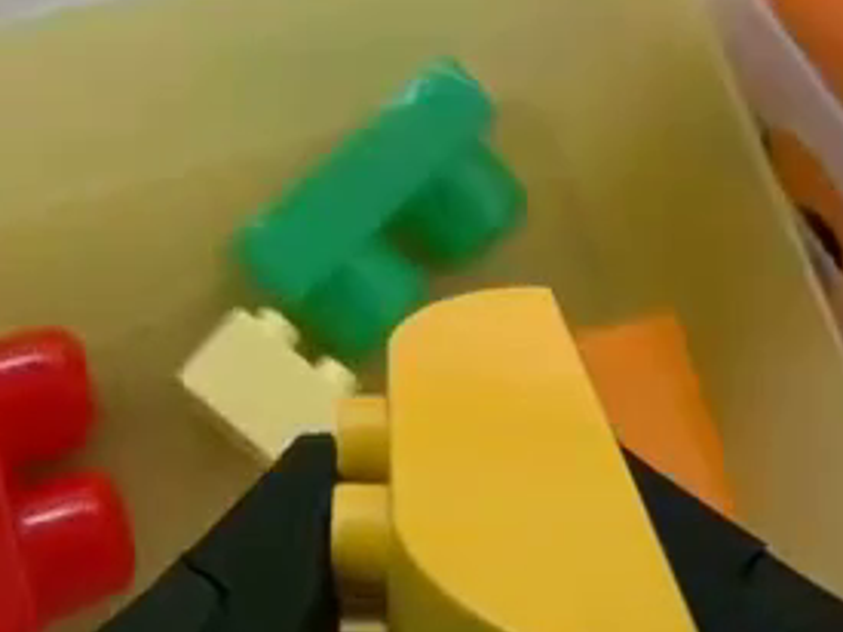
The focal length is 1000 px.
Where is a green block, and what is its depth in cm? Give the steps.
Location: (409, 200)
Opposite edges: (286, 310), (487, 133)
Size in pixels = √((487 - 286)² + (310 - 133)²) = 268 px
Real size ≈ 5.8 cm
Distance = focal length · real size / size in pixels = 1000 · 5.8 / 268 = 21.6 cm
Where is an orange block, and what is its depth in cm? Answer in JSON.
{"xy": [633, 351], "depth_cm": 20.2}
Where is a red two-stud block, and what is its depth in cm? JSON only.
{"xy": [19, 547], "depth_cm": 18.9}
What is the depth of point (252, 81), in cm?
24.6
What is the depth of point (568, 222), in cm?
24.4
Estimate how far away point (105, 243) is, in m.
0.234
